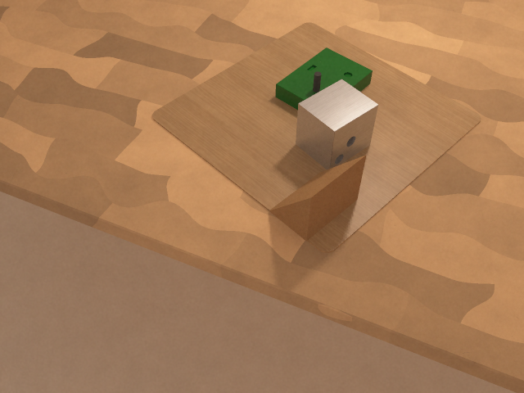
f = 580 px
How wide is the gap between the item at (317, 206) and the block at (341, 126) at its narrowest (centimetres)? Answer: 1.0 centimeters.
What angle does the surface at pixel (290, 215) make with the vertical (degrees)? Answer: 0°.
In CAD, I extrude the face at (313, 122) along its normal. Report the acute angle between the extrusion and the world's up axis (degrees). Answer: 90°.
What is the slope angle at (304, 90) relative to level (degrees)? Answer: 0°.
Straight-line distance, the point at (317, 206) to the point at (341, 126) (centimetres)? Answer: 11.9 centimeters.
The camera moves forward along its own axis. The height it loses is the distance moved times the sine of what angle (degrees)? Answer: 50°.
